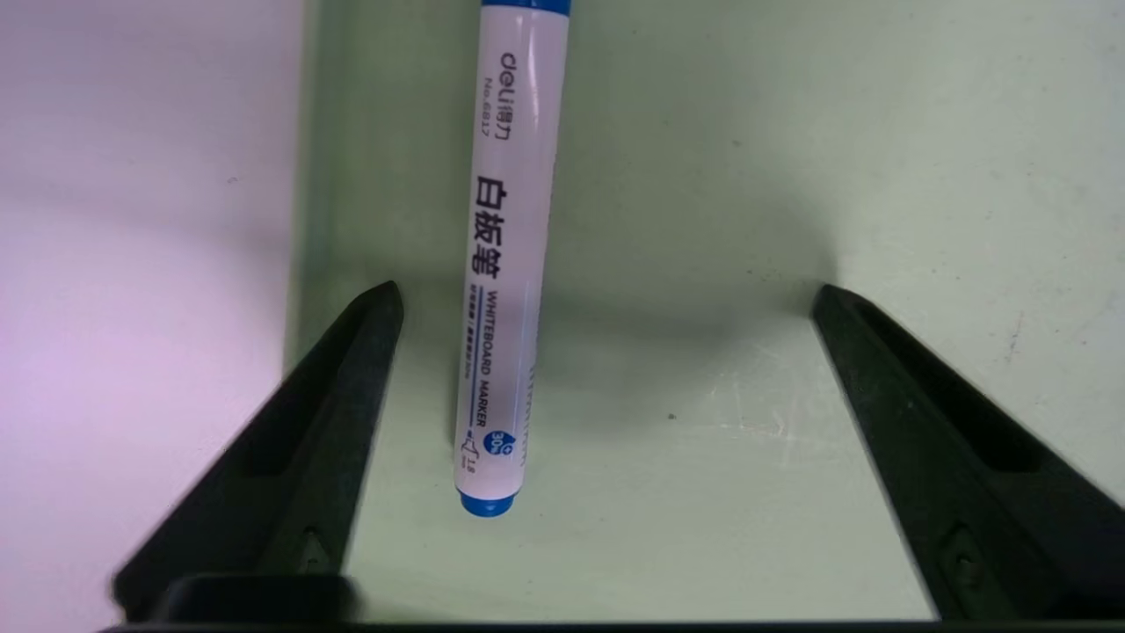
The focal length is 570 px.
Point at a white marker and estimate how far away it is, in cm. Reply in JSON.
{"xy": [521, 62], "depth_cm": 9.4}
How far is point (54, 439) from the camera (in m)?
0.147
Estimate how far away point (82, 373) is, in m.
0.139
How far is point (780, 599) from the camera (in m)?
0.159
